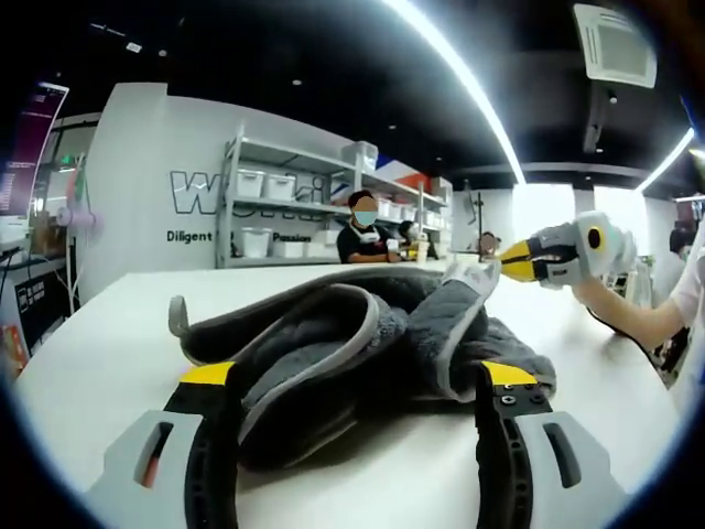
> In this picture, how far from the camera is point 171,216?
1.8 m
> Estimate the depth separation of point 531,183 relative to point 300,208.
1.8 m
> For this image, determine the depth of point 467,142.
3.6 m
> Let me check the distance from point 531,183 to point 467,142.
2.4 m
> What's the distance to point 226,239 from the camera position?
1.8 m
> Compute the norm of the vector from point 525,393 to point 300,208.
2.6 m
